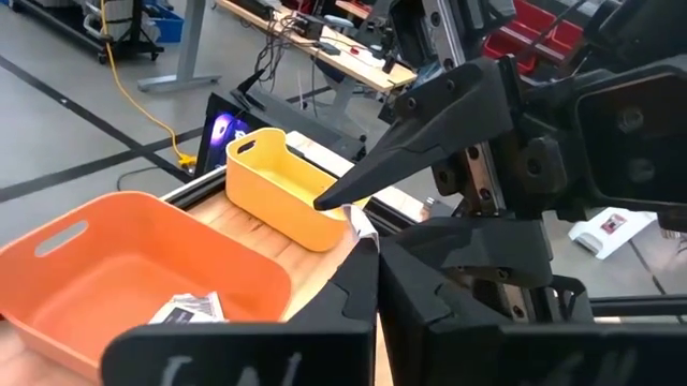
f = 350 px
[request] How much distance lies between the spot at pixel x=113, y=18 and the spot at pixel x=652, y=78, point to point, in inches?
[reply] about 115 inches
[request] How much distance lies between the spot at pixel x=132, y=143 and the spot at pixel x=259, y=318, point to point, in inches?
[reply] about 73 inches
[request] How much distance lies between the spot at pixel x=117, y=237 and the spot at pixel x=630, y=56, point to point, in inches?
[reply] about 16 inches
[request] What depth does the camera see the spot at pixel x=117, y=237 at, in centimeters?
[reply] about 34 centimeters
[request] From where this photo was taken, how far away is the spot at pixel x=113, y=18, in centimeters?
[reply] about 225 centimeters
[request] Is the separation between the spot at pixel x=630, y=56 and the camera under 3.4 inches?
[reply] no
